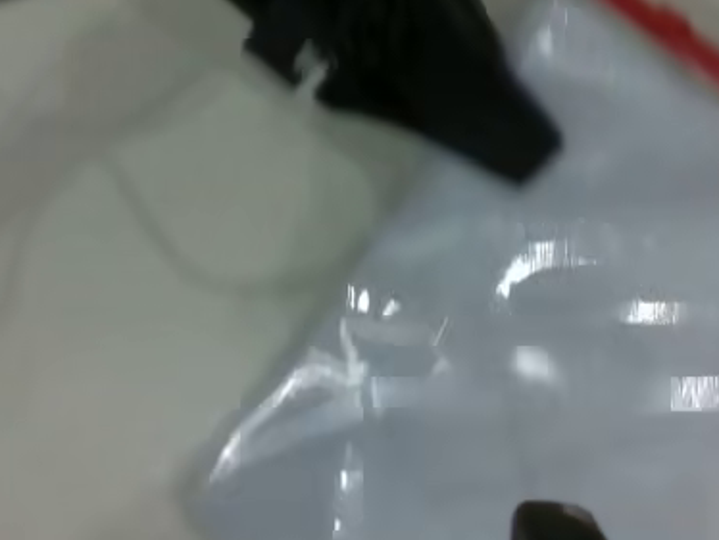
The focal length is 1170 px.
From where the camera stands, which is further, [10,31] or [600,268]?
[10,31]

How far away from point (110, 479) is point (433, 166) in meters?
0.161

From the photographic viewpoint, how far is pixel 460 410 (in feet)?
1.238

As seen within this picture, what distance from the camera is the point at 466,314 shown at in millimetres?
390

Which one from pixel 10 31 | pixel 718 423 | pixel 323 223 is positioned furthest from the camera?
pixel 10 31

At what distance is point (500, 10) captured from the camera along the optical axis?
433 millimetres

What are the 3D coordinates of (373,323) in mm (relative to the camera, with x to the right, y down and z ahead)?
(5, 18, 401)

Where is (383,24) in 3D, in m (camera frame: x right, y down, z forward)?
(0.007, -0.075, 0.356)

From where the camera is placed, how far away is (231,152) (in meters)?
0.457

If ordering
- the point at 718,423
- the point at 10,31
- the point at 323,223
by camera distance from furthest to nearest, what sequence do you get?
the point at 10,31 → the point at 323,223 → the point at 718,423

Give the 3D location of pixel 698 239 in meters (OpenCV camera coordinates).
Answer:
(0.105, -0.010, 0.372)

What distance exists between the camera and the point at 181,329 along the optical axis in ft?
1.416

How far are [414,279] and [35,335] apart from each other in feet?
0.516

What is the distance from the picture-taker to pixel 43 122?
1.647ft

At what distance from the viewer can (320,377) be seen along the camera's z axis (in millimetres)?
401

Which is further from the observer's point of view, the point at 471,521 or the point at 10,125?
the point at 10,125

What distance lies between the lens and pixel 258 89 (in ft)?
1.525

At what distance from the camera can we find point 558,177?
39.7 cm

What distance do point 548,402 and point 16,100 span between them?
0.281 m

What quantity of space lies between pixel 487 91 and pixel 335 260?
0.088 metres

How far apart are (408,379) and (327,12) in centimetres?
12.2

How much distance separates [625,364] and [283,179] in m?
0.149
